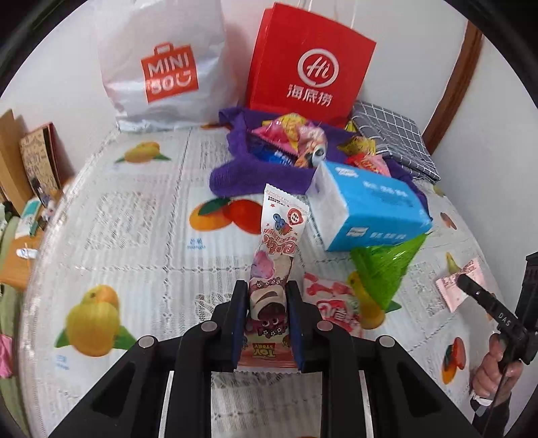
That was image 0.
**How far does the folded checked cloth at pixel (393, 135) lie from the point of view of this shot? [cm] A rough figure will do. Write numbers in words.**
Forty-five centimetres

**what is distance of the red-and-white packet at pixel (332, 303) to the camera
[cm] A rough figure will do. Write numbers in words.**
Fifteen centimetres

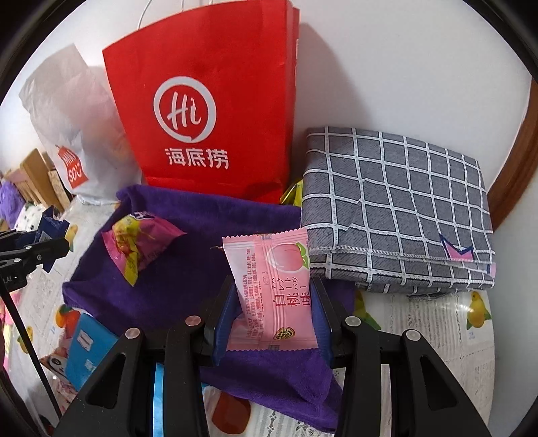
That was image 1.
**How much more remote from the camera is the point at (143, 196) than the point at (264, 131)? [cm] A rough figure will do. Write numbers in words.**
Nine centimetres

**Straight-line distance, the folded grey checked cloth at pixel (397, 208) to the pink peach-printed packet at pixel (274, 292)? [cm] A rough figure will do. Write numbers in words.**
Twenty centimetres

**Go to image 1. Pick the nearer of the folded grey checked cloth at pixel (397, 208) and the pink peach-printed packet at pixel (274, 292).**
The pink peach-printed packet

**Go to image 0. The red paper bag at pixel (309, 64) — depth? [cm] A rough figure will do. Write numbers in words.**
Twenty-eight centimetres

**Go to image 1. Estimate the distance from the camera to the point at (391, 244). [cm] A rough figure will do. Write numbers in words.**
Twenty centimetres

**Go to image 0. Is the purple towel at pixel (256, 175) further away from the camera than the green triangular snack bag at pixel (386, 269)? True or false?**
True

